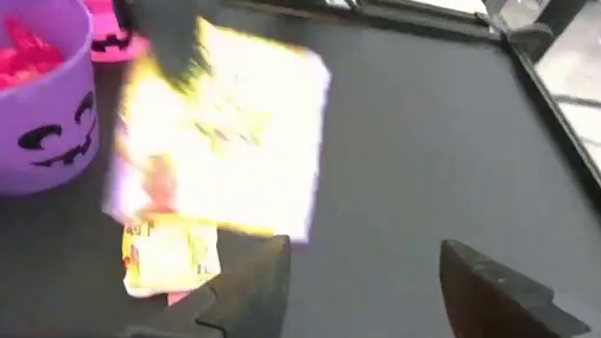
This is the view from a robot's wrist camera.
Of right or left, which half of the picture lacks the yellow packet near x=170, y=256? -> Right
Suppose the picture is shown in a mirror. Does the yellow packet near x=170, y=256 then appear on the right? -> Yes
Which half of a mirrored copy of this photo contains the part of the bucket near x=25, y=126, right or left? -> Right
